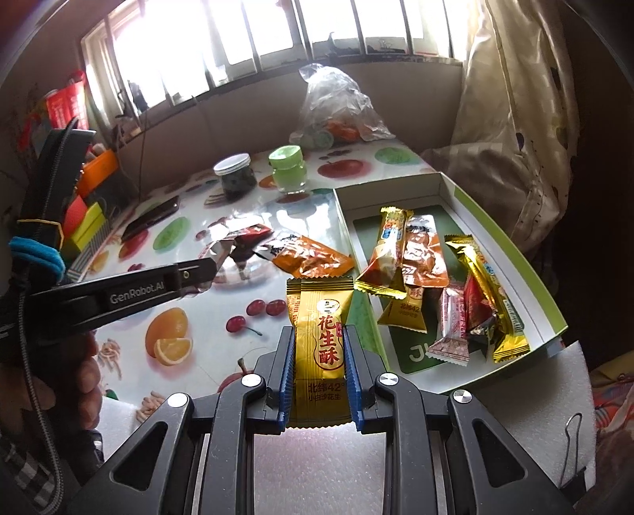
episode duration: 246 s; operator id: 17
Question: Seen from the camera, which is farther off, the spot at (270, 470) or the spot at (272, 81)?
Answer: The spot at (272, 81).

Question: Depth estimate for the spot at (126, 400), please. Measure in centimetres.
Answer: 17.0 centimetres.

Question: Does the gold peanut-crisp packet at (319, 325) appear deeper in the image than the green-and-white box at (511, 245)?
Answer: No.

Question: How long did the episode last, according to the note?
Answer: 246 s

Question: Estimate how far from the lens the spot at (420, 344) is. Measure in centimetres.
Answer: 16.7 centimetres.

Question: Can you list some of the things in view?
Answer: wrapped snacks, a box, jars, a plastic bag, a curtain, a gripper

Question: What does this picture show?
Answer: A hand-held gripper is at a yellow snack packet over a fruit-patterned table, next to a box of other wrapped snacks near a barred window.

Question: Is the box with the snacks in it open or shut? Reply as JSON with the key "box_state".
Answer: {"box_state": "open"}

